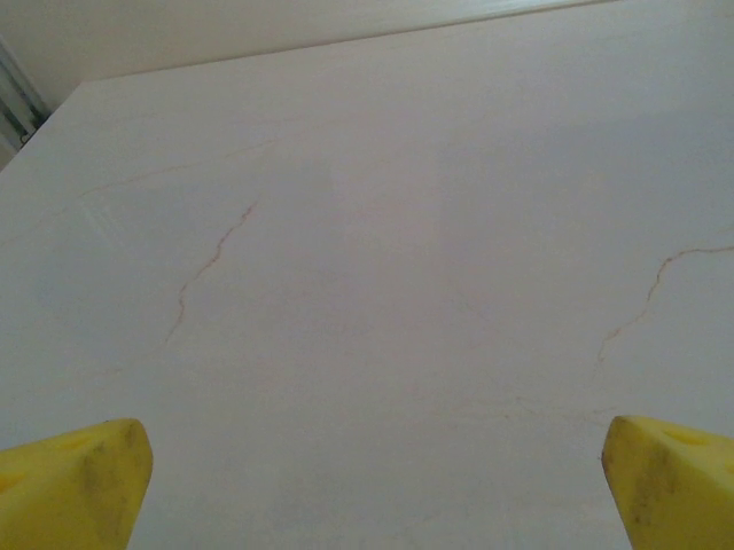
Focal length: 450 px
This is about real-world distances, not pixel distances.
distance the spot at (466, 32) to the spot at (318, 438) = 352 millimeters.
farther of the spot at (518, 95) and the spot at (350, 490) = The spot at (518, 95).
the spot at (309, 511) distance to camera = 146 millimeters.
